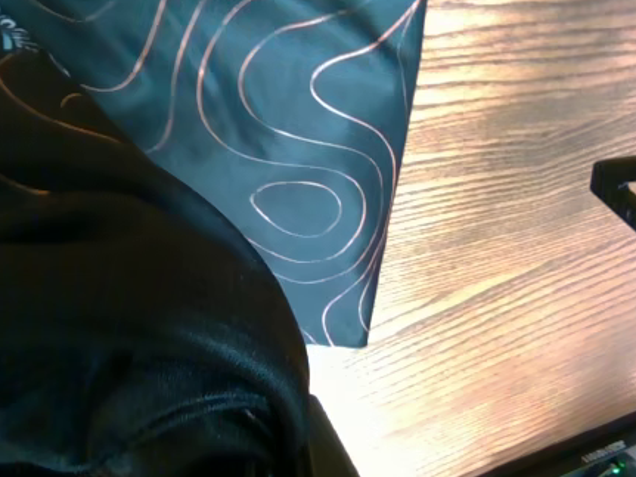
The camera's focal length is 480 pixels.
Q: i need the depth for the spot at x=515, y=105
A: It's 263mm away.
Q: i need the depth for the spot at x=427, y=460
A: It's 376mm away.
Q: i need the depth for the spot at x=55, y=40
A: It's 166mm away.
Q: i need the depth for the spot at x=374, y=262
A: It's 251mm away.
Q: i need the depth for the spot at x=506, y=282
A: It's 322mm away.
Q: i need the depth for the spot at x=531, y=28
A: It's 247mm away.
